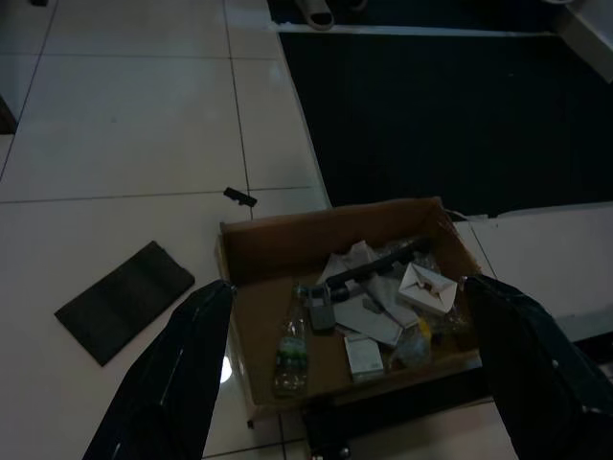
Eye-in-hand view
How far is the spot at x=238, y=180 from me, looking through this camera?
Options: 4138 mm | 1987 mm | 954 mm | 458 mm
954 mm

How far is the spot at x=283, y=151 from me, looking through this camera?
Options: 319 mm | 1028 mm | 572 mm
1028 mm

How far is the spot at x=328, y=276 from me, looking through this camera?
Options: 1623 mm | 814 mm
814 mm

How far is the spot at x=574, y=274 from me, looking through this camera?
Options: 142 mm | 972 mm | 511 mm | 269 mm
972 mm

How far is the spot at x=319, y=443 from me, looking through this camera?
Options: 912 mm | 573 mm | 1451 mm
573 mm

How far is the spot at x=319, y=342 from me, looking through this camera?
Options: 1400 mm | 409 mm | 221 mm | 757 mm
757 mm

